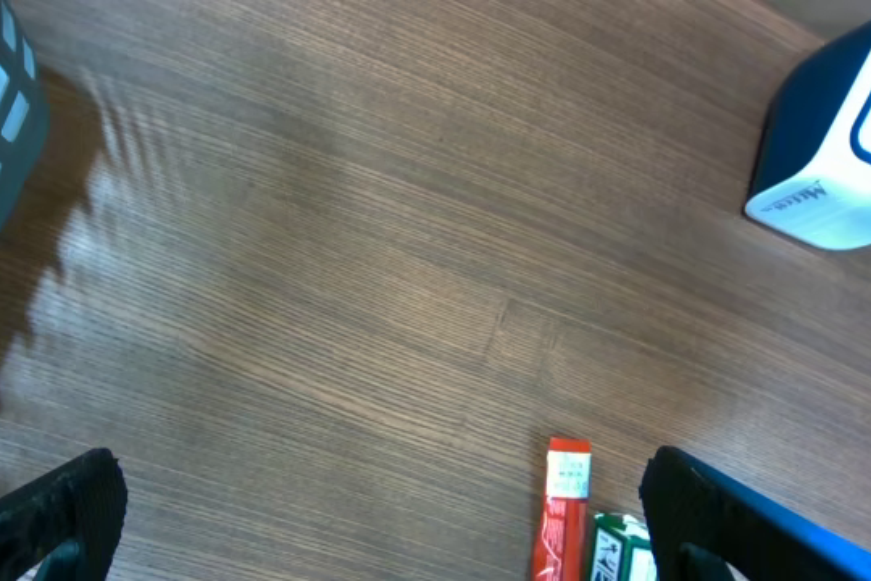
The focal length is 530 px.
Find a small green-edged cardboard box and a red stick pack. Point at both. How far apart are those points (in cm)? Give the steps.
Small green-edged cardboard box: pixel (623, 559), depth ≈ 27.4 cm
Red stick pack: pixel (563, 522), depth ≈ 29.9 cm
Gap in the image plane ≈ 2.5 cm
Depth gap = 29.9 - 27.4 = 2.5 cm
Total distance = √(gap in the image plane² + depth gap²) = √(2.5² + 2.5²) = 3.5 cm
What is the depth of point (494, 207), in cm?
32.4
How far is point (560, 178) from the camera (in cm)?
33.5
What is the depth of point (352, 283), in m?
0.30
